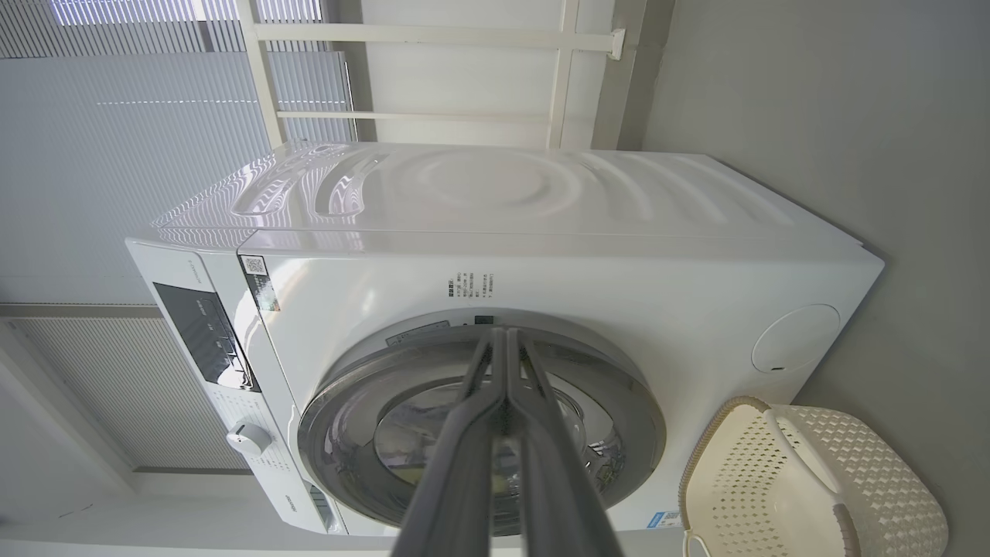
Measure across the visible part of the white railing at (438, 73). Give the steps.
True span: about 78.8 cm
Edge pixels: (252, 73), (569, 73)
Span in the image = 569 - 252 = 317 px
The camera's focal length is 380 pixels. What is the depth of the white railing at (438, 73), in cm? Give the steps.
Distance = focal length * true span / span in the image = 380 * 78.8 / 317 = 94.5 cm
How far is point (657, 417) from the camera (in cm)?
41.9
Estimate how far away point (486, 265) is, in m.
0.37
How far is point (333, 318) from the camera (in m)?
0.40
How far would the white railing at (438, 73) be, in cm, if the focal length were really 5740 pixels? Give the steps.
Distance = focal length * true span / span in the image = 5740 * 78.8 / 317 = 1426.9 cm
